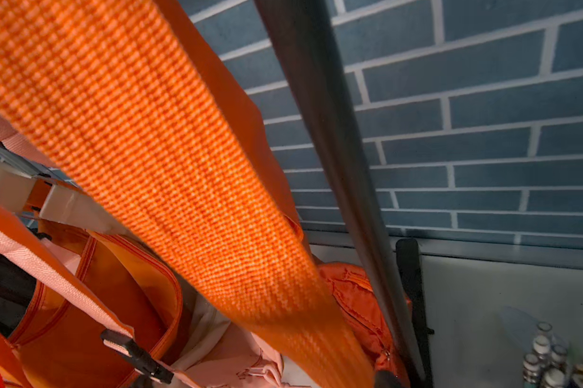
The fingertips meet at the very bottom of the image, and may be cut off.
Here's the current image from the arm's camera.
1. Say whether the post at [312, 106] is less than 120mm from the pincer tips.
Yes.
